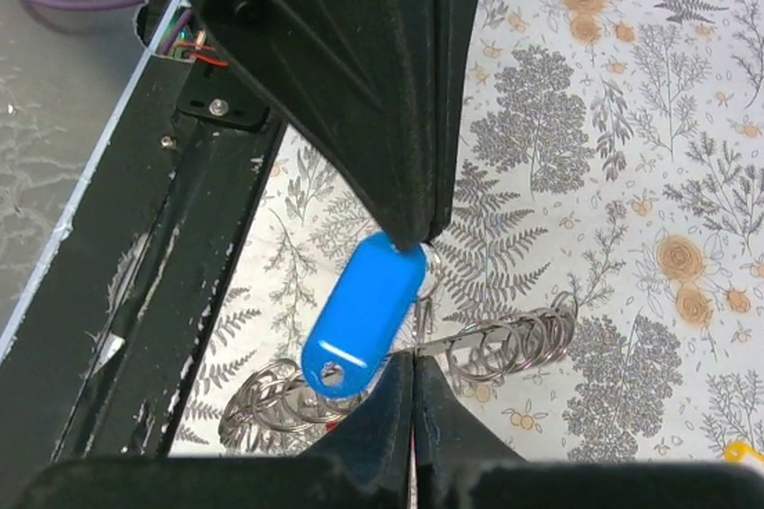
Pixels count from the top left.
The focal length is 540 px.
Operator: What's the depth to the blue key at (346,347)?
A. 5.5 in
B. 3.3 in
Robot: A
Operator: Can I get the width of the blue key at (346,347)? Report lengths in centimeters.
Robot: 2.0 cm
